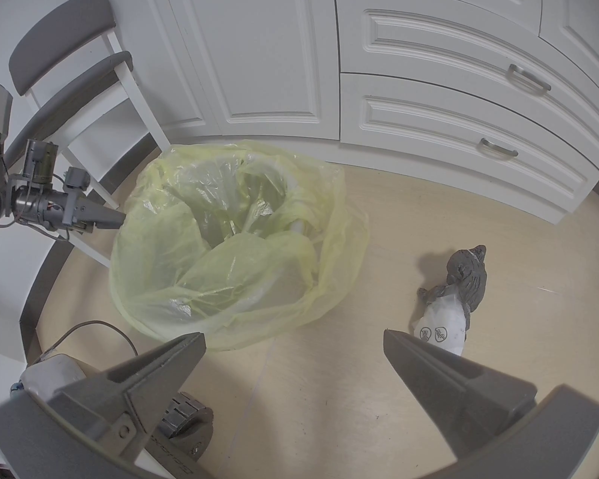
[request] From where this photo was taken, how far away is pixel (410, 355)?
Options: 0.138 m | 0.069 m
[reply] 0.069 m
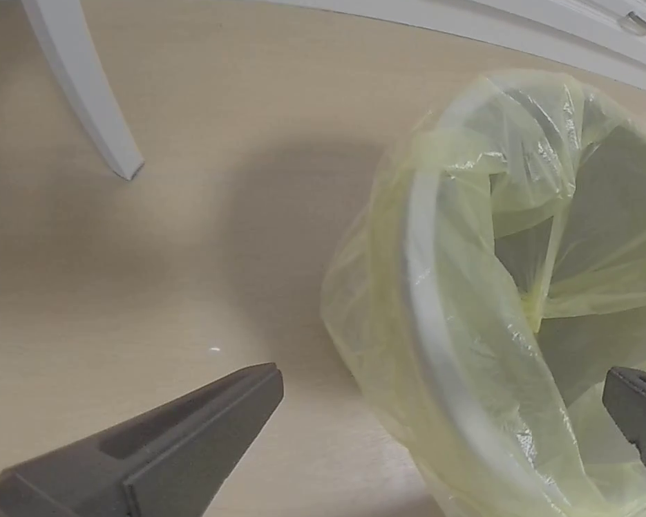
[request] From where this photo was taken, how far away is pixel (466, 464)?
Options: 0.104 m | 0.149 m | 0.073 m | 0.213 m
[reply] 0.104 m
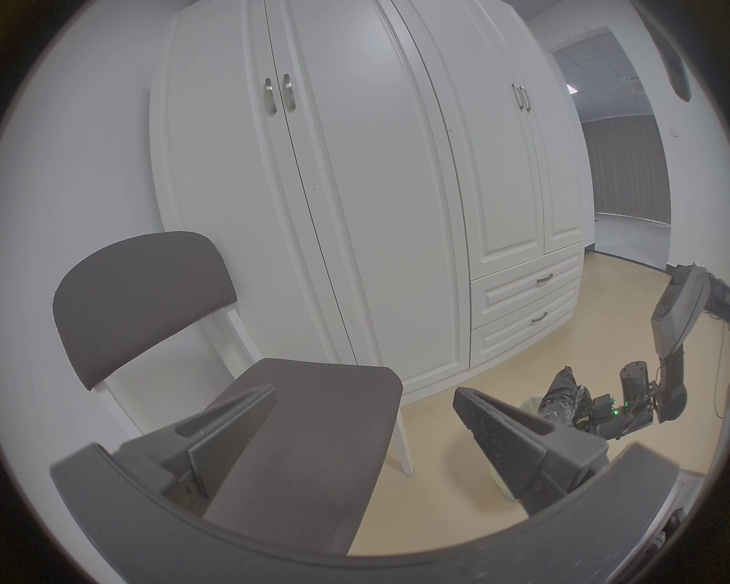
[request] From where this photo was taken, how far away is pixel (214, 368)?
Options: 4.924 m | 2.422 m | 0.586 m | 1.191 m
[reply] 0.586 m
